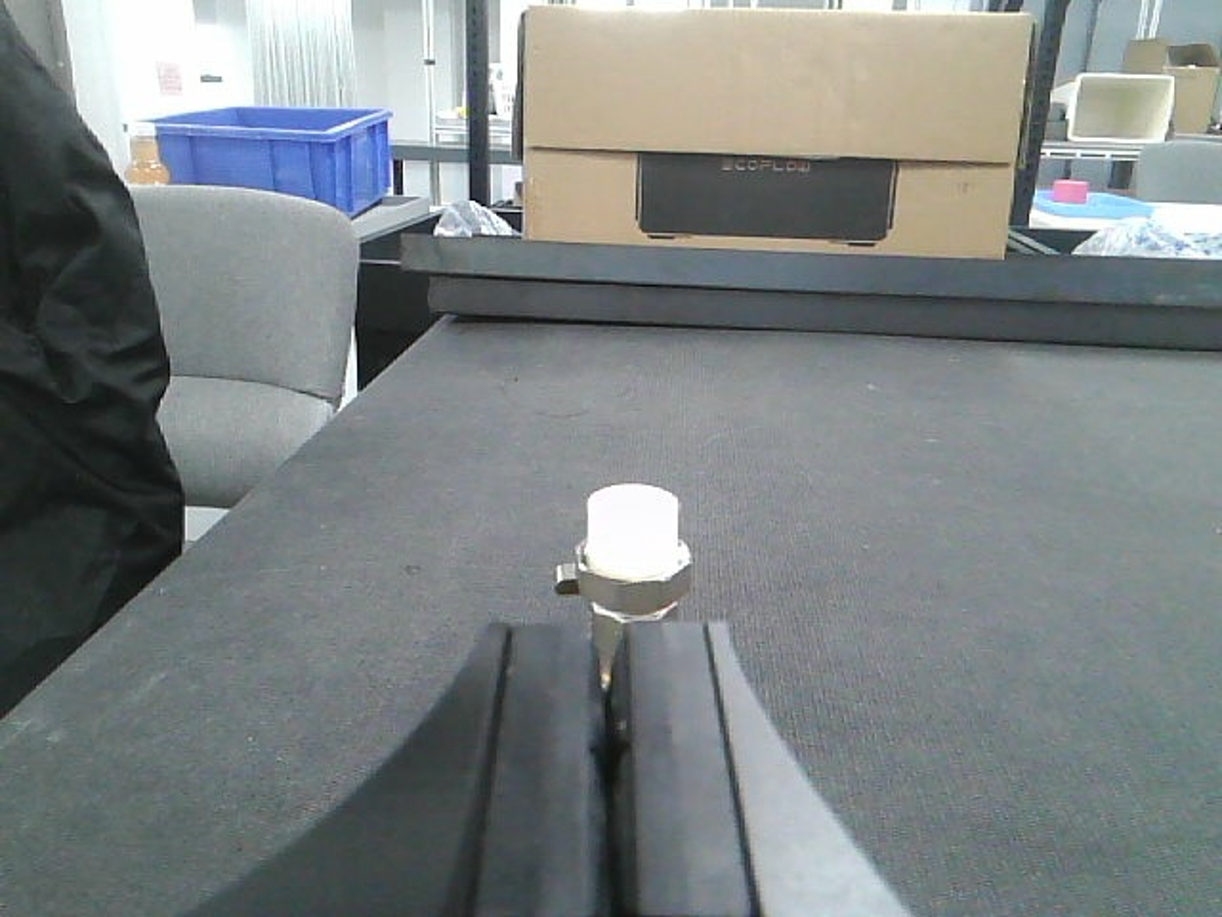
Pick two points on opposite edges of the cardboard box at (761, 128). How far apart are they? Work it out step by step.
Physical size ≈ 52.2 cm
Edges: (518, 121), (1020, 137)
Size in the image = √((1020 − 518)² + (137 − 121)²) = 502 px
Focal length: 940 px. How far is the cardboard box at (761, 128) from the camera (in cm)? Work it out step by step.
Distance = focal length × physical size ÷ size in the image = 940 × 52.2 ÷ 502 = 97.7 cm
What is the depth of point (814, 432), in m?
0.65
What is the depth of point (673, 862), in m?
0.07
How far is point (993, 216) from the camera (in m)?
1.00
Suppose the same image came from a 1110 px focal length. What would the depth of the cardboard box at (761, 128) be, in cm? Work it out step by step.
Distance = focal length × physical size ÷ size in the image = 1110 × 52.2 ÷ 502 = 115.4 cm
